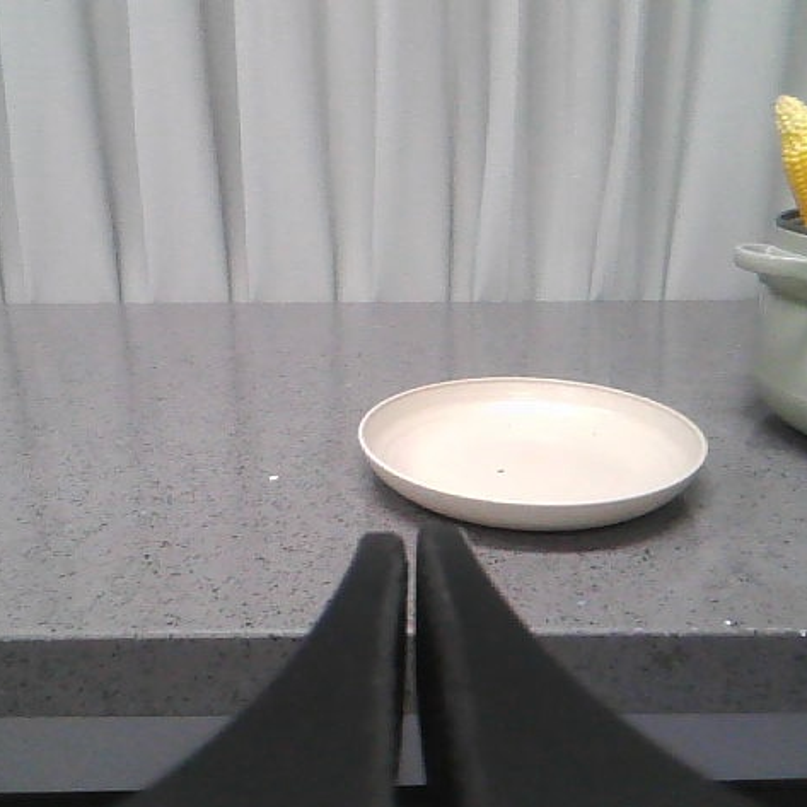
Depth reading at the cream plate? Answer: approximately 0.502 metres
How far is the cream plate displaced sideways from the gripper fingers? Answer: 0.069 metres right
